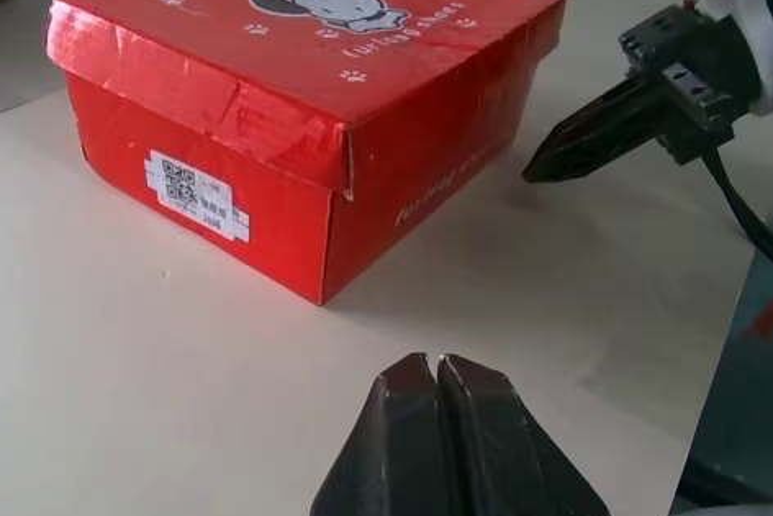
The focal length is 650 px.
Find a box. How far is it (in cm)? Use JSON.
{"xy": [300, 81], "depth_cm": 22.9}
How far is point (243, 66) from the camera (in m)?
0.232
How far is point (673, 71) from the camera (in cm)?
27.6
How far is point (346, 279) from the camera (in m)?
0.276
